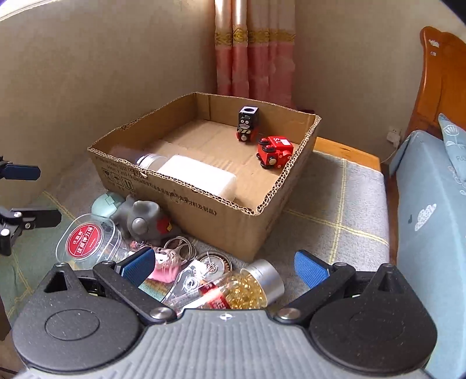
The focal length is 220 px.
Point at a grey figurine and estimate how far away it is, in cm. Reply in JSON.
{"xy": [143, 219], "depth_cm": 20.3}
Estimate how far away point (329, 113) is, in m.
1.147
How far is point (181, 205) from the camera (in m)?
0.205
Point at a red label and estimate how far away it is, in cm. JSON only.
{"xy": [87, 240], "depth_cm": 19.3}
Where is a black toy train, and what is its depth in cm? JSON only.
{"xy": [247, 127], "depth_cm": 33.6}
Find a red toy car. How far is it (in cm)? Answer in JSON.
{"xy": [275, 152], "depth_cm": 28.5}
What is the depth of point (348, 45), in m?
0.816
